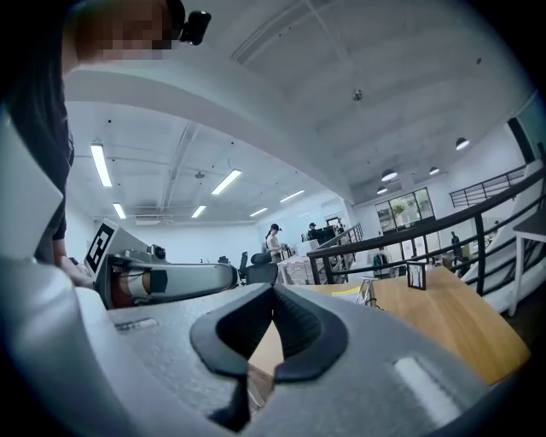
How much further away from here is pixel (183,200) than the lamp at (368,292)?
387.4 centimeters
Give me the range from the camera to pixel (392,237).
77.5 centimeters
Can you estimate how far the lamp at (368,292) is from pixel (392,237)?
73.1 centimeters
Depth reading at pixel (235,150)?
288.4 centimeters
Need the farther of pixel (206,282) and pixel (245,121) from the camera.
pixel (245,121)
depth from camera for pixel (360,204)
597.3 centimeters
